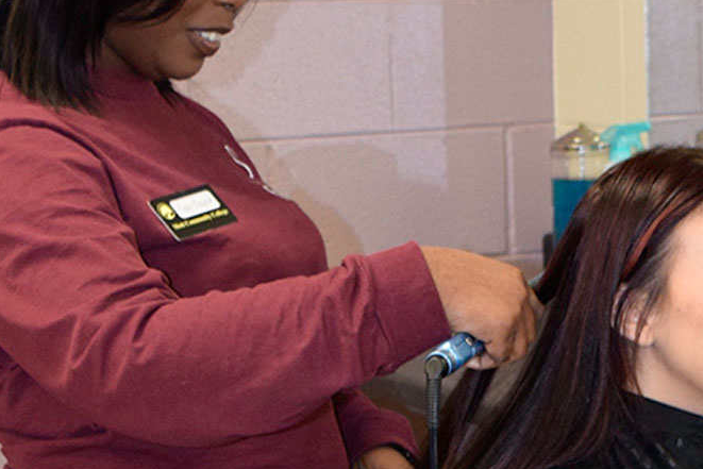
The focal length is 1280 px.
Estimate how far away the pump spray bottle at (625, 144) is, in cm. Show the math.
Endpoints: (601, 137), (649, 137)
Actual span ≈ 9.8 cm
Span in the image = 649 - 601 = 48 px
Distance = focal length × actual span / span in the image = 1280 × 9.8 / 48 = 261.3 cm
